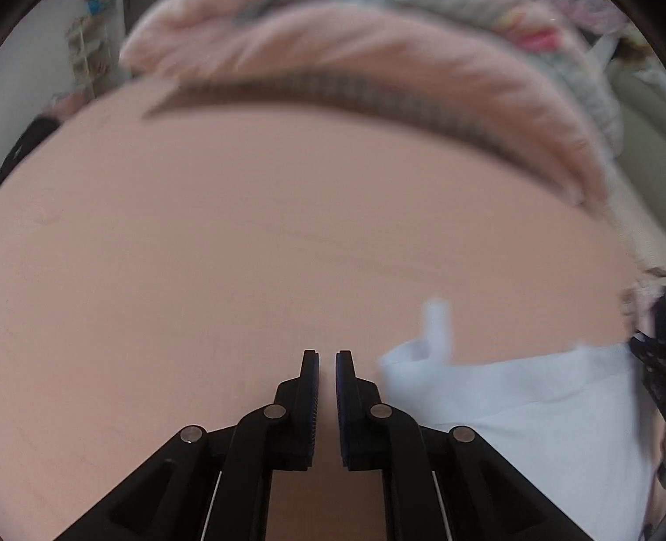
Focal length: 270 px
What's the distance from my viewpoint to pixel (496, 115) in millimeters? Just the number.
321
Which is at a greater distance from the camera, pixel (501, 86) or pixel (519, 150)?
pixel (519, 150)
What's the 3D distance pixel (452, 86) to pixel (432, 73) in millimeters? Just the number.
35
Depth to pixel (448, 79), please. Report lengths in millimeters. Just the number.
301
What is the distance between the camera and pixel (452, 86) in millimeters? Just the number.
308
